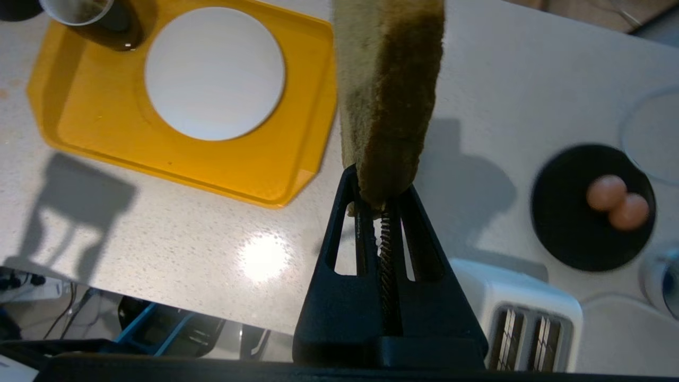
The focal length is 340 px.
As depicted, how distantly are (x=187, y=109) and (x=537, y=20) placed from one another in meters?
0.538

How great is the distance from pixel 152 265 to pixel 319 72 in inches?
14.98

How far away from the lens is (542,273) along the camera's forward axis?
19.78 inches

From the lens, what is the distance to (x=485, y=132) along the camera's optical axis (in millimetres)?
508

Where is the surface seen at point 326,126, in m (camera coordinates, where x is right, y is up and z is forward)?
(-0.020, 0.095, 0.505)

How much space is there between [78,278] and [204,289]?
184mm

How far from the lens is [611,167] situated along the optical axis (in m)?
0.506

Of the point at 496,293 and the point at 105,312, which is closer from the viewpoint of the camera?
the point at 496,293

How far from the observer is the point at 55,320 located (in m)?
1.163

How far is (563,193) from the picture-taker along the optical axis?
49.9cm

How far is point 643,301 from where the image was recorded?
526mm

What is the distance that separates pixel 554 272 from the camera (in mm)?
504

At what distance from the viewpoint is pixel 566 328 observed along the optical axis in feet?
1.121

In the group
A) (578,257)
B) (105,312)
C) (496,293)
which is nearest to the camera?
(496,293)

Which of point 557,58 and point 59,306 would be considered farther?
point 59,306

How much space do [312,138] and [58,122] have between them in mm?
382

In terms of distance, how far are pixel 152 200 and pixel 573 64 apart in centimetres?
67.0

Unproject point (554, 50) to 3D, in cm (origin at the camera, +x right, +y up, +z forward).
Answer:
(32.7, 21.5, 51.9)

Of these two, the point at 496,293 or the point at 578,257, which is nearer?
the point at 496,293

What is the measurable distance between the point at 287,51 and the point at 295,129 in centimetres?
11.9

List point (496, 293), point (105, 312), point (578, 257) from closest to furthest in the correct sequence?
1. point (496, 293)
2. point (578, 257)
3. point (105, 312)

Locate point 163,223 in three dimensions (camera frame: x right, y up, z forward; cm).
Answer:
(-26.4, -4.8, 51.3)

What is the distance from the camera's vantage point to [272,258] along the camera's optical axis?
1.676 feet
